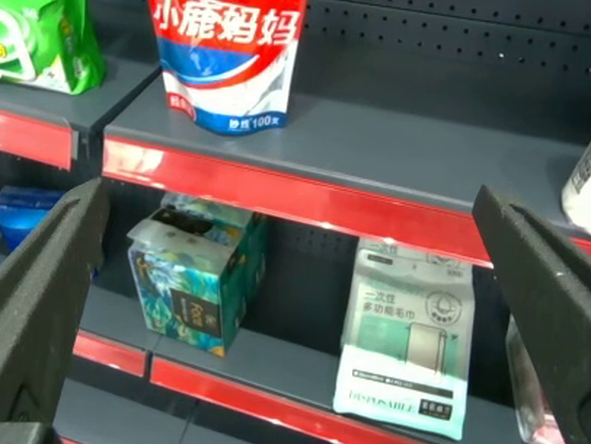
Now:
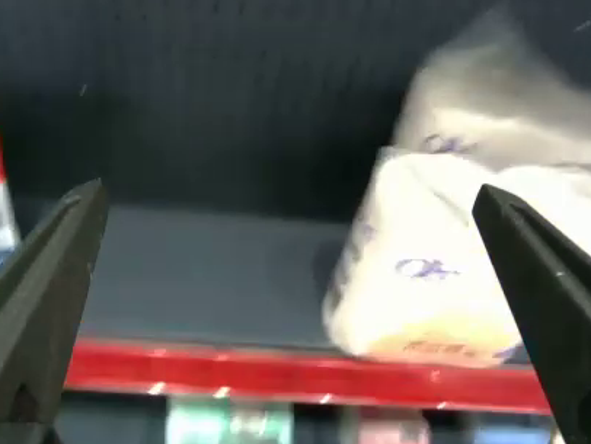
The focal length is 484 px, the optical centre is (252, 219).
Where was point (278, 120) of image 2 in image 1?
[503, 64]
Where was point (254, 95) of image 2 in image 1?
[483, 37]
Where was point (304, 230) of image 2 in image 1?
[536, 144]
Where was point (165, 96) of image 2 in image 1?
[398, 36]
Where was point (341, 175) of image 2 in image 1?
[569, 111]
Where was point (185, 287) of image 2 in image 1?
[425, 162]
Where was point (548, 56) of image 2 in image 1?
out of view
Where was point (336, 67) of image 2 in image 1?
[576, 9]
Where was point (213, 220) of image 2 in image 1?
[445, 125]
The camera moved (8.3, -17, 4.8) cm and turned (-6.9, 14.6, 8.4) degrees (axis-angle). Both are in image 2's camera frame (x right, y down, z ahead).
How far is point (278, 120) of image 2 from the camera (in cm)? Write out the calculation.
Match in image 1: (503, 64)
Lens distortion: small
Without the rotation = (503, 64) rotated by (6.9, -14.6, -8.4) degrees = (343, -12)
Shift in y = -12 - 120 = -132 px
Pixels from centre = -12 - 219 = -231 px
Depth = (focal length * move down - pixels from centre * move ahead) / shift = (484 * (-17) - (-231) * 4.8) / (-132) = (-8228 - (-1108.8)) / (-132) = -7119.2 / (-132) = 53.9 cm
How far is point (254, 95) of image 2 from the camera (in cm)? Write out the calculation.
Match in image 1: (483, 37)
Lens distortion: small
Without the rotation = (483, 37) rotated by (6.9, -14.6, -8.4) degrees = (322, -39)
Shift in y = -39 - 95 = -134 px
Pixels from centre = -39 - 219 = -258 px
Depth = (focal length * move down - pixels from centre * move ahead) / shift = (484 * (-17) - (-258) * 4.8) / (-134) = (-8228 - (-1238.4)) / (-134) = -6989.6 / (-134) = 52.2 cm
